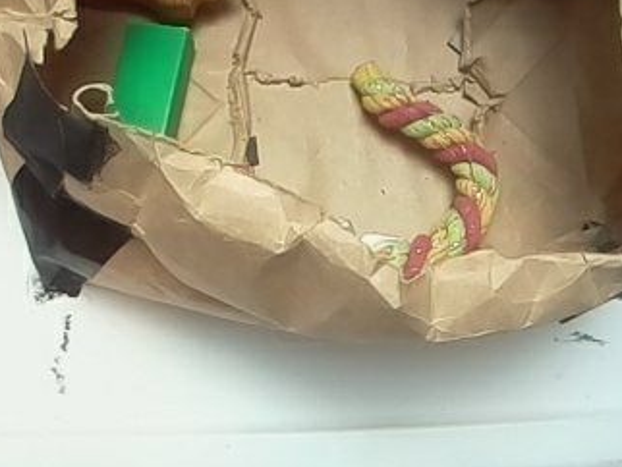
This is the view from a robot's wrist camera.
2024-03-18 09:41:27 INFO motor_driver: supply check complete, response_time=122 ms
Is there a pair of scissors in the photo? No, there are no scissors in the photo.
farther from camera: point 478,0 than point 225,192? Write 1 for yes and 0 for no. 1
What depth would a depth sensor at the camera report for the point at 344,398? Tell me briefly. Roughly 28.1 centimeters.
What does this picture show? A crumpled brown paper container patched with black tape sits on a white surface, holding a green block and a curved, twisted object in red, yellow and green.
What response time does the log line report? The log line reports a response time of 122 ms.
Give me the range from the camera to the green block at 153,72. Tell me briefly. 29.5 centimeters from the camera.
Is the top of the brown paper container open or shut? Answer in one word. Open
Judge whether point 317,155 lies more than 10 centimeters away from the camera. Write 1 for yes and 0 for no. 1
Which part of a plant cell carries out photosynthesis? The chloroplast
